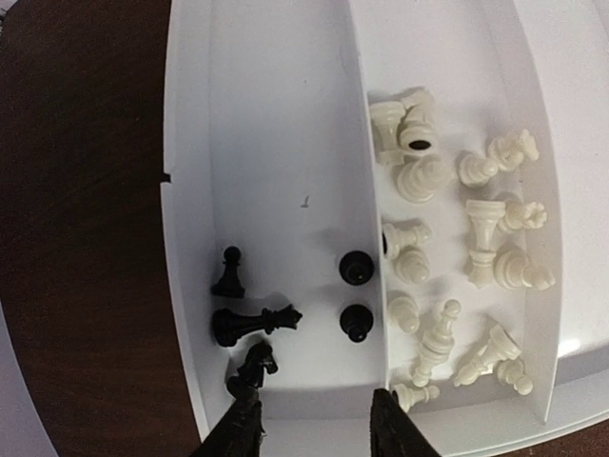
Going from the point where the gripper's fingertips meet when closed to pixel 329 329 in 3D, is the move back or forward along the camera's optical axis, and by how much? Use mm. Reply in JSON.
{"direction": "forward", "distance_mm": 57}

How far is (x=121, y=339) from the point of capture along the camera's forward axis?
0.561 feet

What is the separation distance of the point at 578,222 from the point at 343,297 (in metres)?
0.135

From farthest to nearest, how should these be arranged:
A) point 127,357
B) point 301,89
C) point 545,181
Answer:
point 127,357
point 301,89
point 545,181

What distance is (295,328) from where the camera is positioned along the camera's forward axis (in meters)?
0.145

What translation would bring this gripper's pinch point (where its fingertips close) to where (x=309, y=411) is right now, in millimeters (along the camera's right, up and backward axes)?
(-3, -39, -60)

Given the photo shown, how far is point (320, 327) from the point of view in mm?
151

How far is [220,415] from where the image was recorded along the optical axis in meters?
0.134

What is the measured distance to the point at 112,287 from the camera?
170mm

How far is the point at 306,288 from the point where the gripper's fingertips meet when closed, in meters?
0.065

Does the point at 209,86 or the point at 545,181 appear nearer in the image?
the point at 545,181

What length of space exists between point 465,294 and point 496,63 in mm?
123

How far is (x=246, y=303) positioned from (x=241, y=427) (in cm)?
8.8

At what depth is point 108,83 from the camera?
6.54 inches

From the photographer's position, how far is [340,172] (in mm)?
147

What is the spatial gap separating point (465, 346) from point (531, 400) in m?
0.048

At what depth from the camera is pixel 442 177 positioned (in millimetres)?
138

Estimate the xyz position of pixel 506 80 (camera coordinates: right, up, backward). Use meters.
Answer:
(0.100, 0.081, -0.131)

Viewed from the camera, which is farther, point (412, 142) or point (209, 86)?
point (209, 86)

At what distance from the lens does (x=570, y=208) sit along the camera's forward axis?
0.133 m

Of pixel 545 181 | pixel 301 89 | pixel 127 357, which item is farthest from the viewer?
pixel 127 357

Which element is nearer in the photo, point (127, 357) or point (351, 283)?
point (351, 283)

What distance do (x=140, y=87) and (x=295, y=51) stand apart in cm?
9.8

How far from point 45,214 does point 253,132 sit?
0.562ft

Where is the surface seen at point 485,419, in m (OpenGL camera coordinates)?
(0.086, -0.090, -0.126)

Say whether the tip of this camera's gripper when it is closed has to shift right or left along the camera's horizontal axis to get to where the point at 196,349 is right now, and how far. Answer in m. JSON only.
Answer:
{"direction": "left", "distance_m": 0.051}

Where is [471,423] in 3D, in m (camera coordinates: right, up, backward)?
(0.078, -0.091, -0.126)
